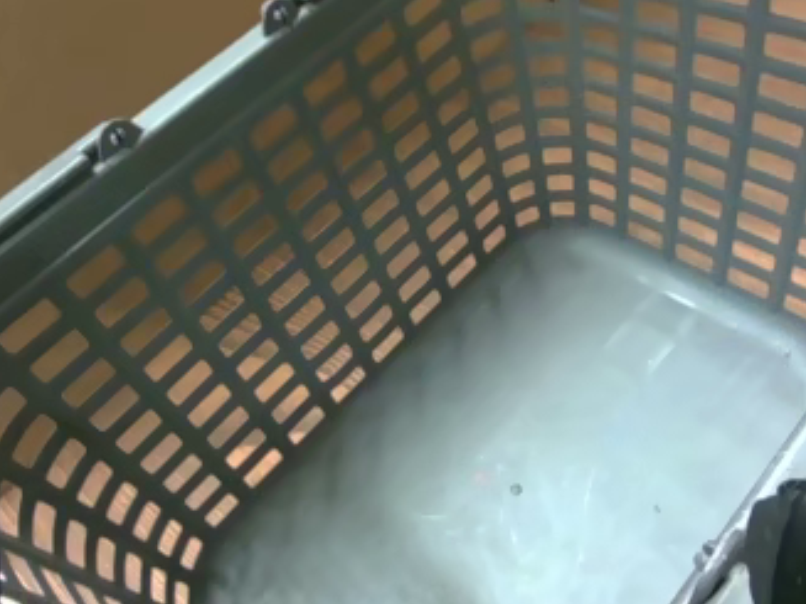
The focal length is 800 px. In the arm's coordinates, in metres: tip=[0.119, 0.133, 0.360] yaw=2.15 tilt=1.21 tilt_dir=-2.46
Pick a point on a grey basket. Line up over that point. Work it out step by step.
Grey basket: pixel (373, 363)
Going straight down, the gripper lands: below the picture
Gap right in the picture ≈ -0.093 m
Gap up in the picture ≈ 0.247 m
Picture right, in the arm's axes = (cos(yaw), sin(yaw)) = (cos(2.15), sin(2.15)) = (-0.547, 0.837)
Picture up, in the arm's axes = (-sin(yaw), cos(yaw)) = (-0.837, -0.547)
Move = gap right × picture right + gap up × picture up = -0.093 × (-0.547, 0.837) + 0.247 × (-0.837, -0.547) = (-0.156, -0.213) m
Target = tip + move = (0.119, 0.133) + (-0.156, -0.213) = (-0.037, -0.080) m
Length of the move = √((-0.156)² + (-0.213)²) = 0.264 m
Already lined up (within 0.02 m)? 0.264 ≥ 0.02, so no
